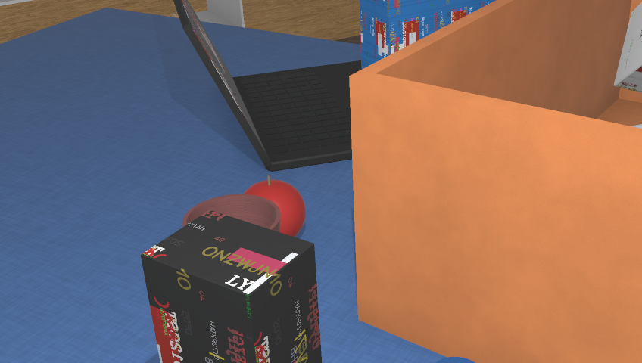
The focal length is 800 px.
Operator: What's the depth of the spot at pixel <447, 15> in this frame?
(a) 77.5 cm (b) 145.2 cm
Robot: a
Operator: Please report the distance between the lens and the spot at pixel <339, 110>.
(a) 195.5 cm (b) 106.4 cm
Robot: b
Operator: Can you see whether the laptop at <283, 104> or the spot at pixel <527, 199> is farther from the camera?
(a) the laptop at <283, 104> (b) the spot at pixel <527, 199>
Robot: a
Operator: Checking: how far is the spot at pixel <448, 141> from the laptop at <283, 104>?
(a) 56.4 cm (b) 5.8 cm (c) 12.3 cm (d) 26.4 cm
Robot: a
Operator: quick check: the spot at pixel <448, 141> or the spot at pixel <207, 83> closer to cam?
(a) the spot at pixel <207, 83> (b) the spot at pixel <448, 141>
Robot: b
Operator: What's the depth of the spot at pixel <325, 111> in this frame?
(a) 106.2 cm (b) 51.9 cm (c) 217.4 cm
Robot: a
